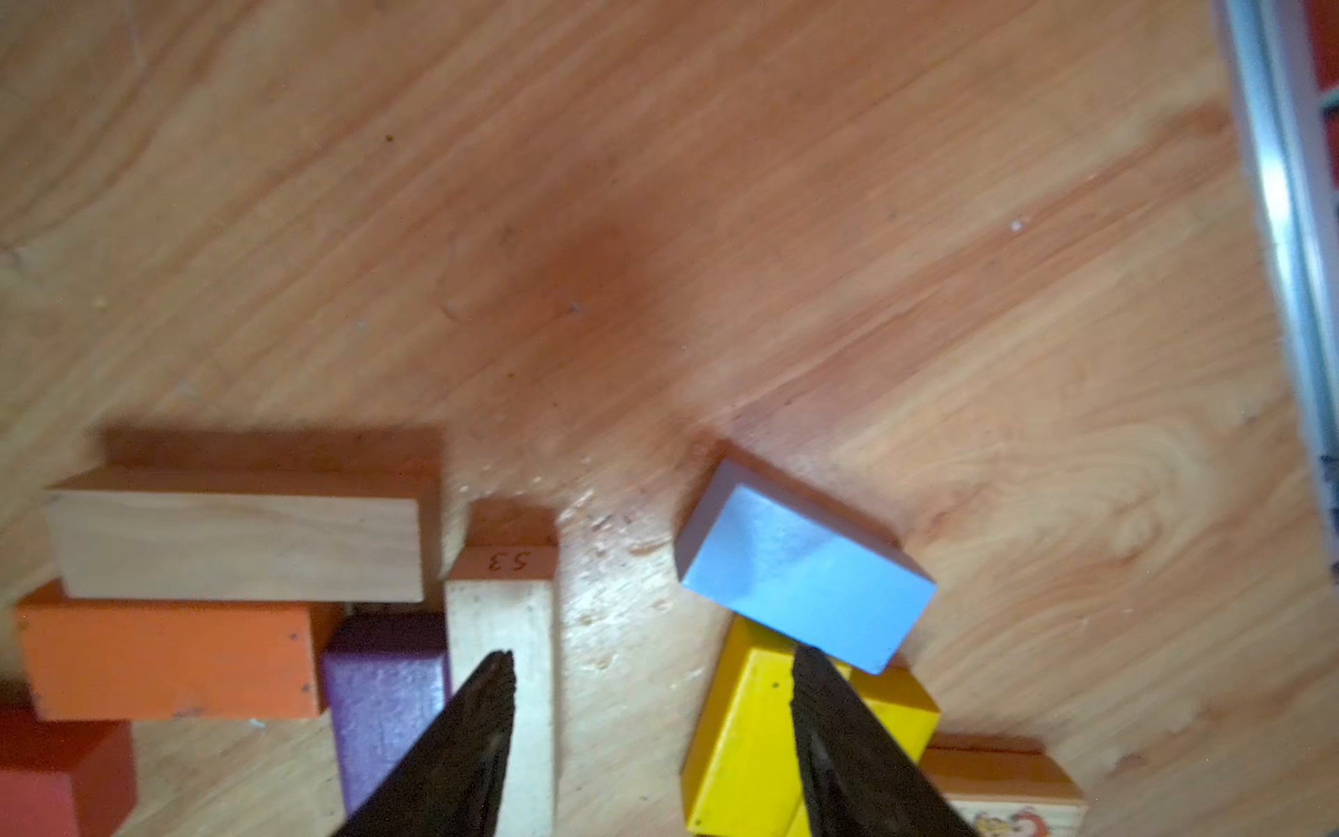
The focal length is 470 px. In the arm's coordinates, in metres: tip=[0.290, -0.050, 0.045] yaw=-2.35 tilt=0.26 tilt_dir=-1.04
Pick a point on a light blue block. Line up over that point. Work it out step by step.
Light blue block: pixel (803, 572)
Spot straight below the gripper: (651, 580)
Offset right in the picture ≈ 0.037 m
Offset up in the picture ≈ 0.010 m
Picture right, in the arm's axes = (cos(yaw), sin(yaw)) = (cos(-2.35), sin(-2.35)) = (-0.703, -0.711)
Picture up, in the arm's axes = (-sin(yaw), cos(yaw)) = (0.711, -0.703)
Move = offset right · picture right + offset up · picture up = 0.037 · (-0.703, -0.711) + 0.010 · (0.711, -0.703) = (-0.019, -0.033) m
New position = tip + move = (0.290, -0.050) + (-0.019, -0.033) = (0.271, -0.083) m
Length of the move = √((-0.019)² + (-0.033)²) = 0.038 m
Lined up before the move (within 0.02 m)? 0.038 ≥ 0.02, so no
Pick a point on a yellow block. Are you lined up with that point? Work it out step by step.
Yellow block: pixel (747, 732)
Spot straight below the gripper: (651, 580)
Offset right in the picture ≈ 0.025 m
Offset up in the picture ≈ -0.035 m
Picture right, in the arm's axes = (cos(yaw), sin(yaw)) = (cos(-2.35), sin(-2.35)) = (-0.703, -0.711)
Picture up, in the arm's axes = (-sin(yaw), cos(yaw)) = (0.711, -0.703)
Move = offset right · picture right + offset up · picture up = 0.025 · (-0.703, -0.711) + (-0.035) · (0.711, -0.703) = (-0.042, 0.007) m
New position = tip + move = (0.290, -0.050) + (-0.042, 0.007) = (0.248, -0.043) m
Length of the move = √((-0.042)² + 0.007²) = 0.043 m
Lined up (within 0.02 m)? 0.043 ≥ 0.02, so no
